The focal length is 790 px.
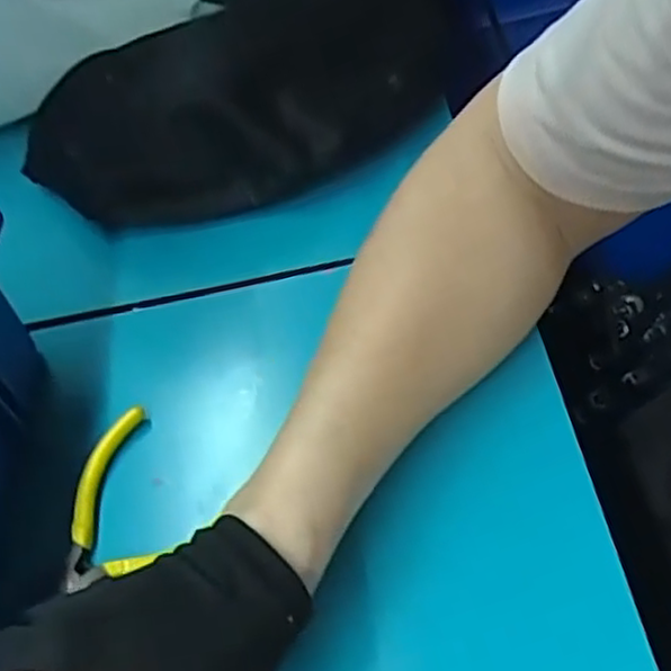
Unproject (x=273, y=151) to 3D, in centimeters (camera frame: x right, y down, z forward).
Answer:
(-3.5, -10.3, 44.0)

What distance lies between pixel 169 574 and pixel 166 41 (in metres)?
0.334

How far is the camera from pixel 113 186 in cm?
44.0

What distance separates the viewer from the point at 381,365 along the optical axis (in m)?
0.311

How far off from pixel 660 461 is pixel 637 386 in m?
0.509

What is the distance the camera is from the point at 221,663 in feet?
0.793

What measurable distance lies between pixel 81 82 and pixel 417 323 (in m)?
0.237

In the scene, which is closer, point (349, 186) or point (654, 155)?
point (654, 155)

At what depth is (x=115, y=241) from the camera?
468 mm

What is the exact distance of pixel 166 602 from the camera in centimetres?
25.2

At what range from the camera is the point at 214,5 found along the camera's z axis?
0.476 m

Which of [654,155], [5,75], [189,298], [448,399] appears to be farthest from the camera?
[5,75]

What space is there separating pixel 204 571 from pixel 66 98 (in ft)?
0.943

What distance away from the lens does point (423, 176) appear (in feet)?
1.129

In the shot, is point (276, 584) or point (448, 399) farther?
point (448, 399)

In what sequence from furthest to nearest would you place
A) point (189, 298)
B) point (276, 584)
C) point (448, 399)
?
point (189, 298) → point (448, 399) → point (276, 584)

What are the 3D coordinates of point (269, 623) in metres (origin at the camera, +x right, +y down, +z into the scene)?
(-0.021, 0.092, 0.251)

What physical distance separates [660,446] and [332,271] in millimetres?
227

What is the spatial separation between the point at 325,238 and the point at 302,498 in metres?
0.235

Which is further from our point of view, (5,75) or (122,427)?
(5,75)

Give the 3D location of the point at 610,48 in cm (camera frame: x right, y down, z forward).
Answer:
(9.5, -9.9, 27.5)

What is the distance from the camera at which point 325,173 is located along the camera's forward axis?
0.454 m

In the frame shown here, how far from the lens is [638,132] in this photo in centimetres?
28.6
